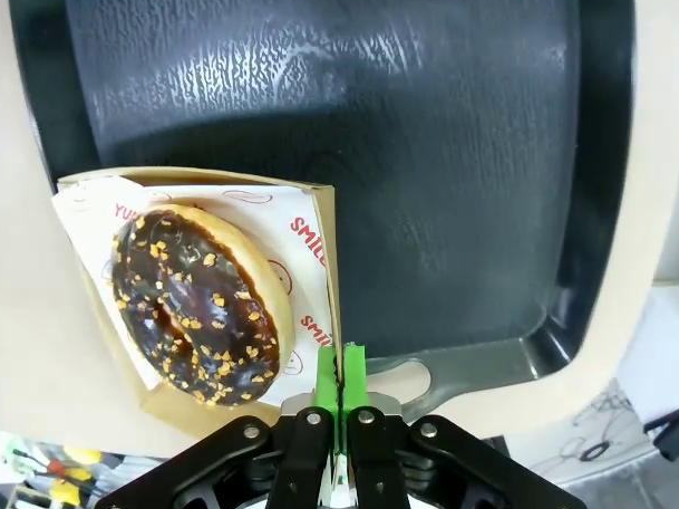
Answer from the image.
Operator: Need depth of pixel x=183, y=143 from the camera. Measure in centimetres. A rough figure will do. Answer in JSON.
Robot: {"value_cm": 18}
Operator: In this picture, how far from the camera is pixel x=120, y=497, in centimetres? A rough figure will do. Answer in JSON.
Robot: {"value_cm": 7}
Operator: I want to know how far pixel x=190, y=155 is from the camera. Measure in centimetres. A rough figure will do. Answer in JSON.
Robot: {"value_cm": 18}
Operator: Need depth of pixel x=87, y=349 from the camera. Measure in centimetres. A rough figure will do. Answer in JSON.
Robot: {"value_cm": 26}
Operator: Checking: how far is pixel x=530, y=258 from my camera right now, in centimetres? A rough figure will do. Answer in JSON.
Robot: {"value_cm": 22}
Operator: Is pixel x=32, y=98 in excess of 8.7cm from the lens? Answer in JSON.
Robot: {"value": true}
